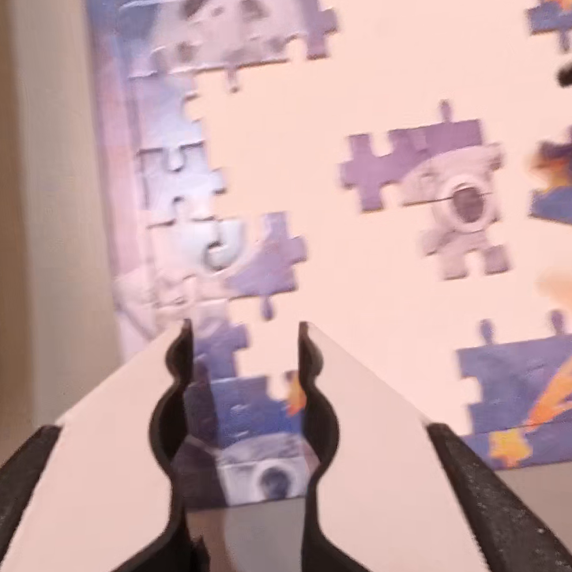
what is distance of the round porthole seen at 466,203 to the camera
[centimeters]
About 19.6 cm from the camera.
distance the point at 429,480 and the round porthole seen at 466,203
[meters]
They're about 0.141 m apart.
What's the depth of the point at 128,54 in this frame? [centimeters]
The point at 128,54 sits about 20.4 cm away.
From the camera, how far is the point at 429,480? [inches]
Depth: 3.1 in.
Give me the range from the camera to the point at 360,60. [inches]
8.3 in, roughly.
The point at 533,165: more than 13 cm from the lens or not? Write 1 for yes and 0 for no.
1
